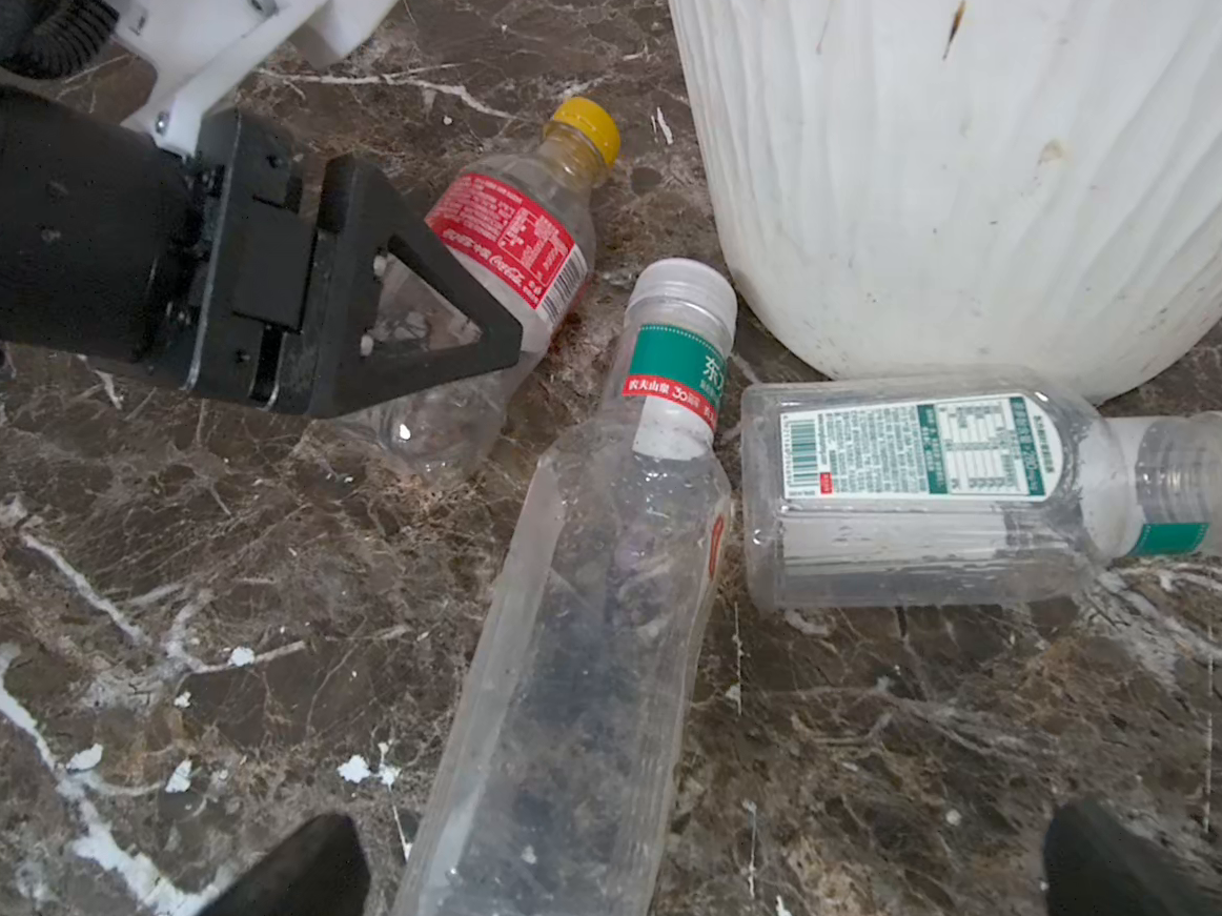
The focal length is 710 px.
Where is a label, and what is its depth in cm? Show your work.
Position in the image: (975, 446)
Opposite edges: (782, 446), (1061, 446)
Span in pixels = 1061 - 782 = 279 px
Real span ≈ 7.6 cm
Depth = focal length · real span / span in pixels = 710 · 7.6 / 279 = 19.3 cm
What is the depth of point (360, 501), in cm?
28.0
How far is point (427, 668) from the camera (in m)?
0.248
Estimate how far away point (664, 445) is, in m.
0.217
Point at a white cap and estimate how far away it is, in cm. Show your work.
Position in the image: (688, 280)
Opposite edges: (639, 276), (736, 305)
Span in pixels = √((736 - 639)² + (305 - 276)²) = 101 px
Real span ≈ 3.6 cm
Depth = focal length · real span / span in pixels = 710 · 3.6 / 101 = 25.3 cm
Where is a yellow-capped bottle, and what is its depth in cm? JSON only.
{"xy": [512, 215], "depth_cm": 25.2}
